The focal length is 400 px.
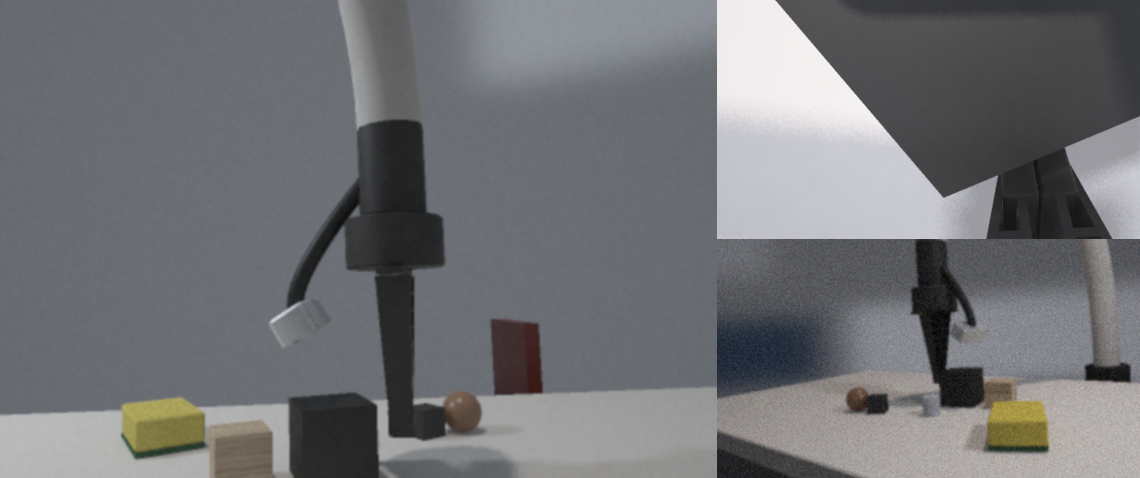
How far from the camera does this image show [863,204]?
0.516 ft

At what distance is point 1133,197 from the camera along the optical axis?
0.144m

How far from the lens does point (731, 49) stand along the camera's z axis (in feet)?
0.409

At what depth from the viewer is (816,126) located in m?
0.138

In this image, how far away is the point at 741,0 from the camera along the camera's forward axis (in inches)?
4.53

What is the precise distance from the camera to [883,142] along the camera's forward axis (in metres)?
0.139

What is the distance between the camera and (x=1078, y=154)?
0.440 ft

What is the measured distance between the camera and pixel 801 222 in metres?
0.166

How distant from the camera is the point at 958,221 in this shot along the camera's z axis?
0.521 ft
